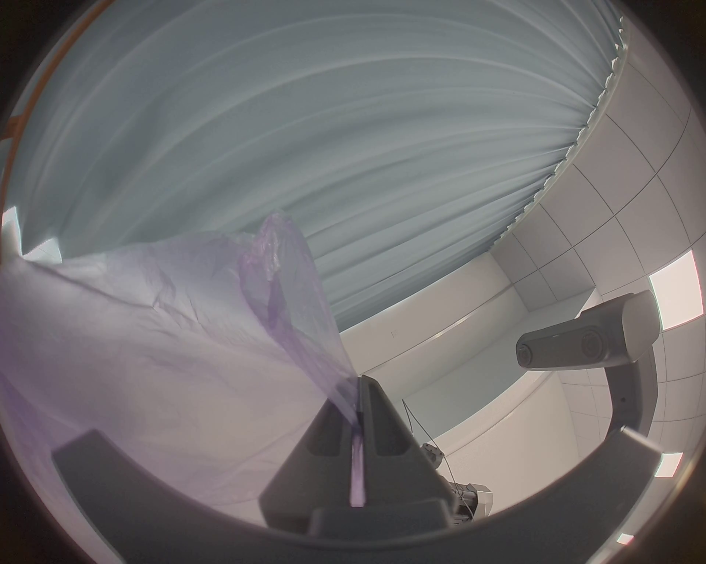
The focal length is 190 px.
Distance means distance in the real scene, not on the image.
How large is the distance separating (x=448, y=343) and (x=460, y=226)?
153.8 centimetres

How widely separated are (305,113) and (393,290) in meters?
1.54

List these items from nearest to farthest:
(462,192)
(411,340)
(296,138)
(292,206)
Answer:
1. (296,138)
2. (292,206)
3. (462,192)
4. (411,340)

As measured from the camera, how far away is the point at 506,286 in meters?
2.12

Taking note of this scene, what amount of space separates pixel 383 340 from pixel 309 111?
2212 millimetres

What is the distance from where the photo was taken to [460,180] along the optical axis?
67.9cm

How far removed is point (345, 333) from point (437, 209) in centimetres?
181.6

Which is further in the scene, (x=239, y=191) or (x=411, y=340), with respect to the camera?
(x=411, y=340)

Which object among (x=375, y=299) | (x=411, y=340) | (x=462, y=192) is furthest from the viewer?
(x=411, y=340)

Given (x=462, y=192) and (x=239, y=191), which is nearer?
(x=239, y=191)

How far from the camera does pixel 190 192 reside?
0.34 m

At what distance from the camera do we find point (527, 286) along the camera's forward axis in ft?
6.01

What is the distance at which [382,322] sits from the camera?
2244 mm

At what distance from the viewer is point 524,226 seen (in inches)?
60.56

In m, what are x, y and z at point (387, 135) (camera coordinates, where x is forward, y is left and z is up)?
(0.411, -0.089, 0.379)

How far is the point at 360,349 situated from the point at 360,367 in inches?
8.86

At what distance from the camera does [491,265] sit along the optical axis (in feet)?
7.25

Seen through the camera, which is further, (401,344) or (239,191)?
(401,344)

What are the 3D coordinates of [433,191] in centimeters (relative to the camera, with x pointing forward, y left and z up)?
(67.8, -32.0, 36.2)

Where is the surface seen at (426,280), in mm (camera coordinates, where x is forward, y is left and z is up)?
(1970, -792, 18)

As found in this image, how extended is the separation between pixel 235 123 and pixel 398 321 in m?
2.25

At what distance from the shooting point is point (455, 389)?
1831 millimetres

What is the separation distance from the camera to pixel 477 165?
63.3 cm
